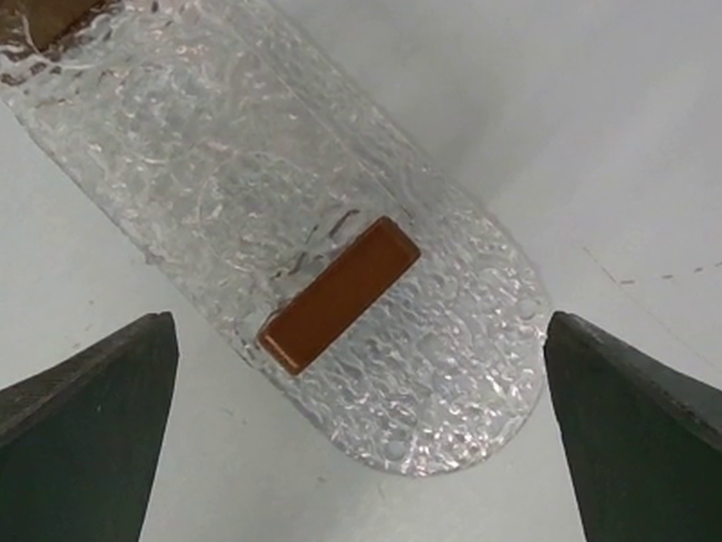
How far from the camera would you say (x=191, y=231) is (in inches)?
11.99

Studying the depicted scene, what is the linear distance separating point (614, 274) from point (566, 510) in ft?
0.346

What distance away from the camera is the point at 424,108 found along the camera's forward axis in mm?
317

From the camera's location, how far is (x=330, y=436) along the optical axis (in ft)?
0.991

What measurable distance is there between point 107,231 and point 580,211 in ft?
0.688

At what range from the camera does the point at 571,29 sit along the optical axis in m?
0.324

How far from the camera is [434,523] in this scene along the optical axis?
0.991 ft

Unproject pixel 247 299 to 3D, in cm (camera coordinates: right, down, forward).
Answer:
(-4.9, 1.2, 30.3)

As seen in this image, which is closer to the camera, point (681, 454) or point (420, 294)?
point (681, 454)

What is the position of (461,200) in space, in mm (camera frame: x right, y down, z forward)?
(45, -31, 314)

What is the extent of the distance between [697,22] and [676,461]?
0.303 meters

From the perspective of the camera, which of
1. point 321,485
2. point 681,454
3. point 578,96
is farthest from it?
point 578,96

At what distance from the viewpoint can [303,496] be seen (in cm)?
30.0

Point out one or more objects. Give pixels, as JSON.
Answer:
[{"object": "clear tray", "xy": [211, 117]}]

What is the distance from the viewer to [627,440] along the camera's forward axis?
0.104 meters

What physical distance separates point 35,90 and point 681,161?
291 millimetres

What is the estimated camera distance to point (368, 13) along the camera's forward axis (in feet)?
1.047

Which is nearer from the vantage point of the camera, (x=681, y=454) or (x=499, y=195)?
(x=681, y=454)
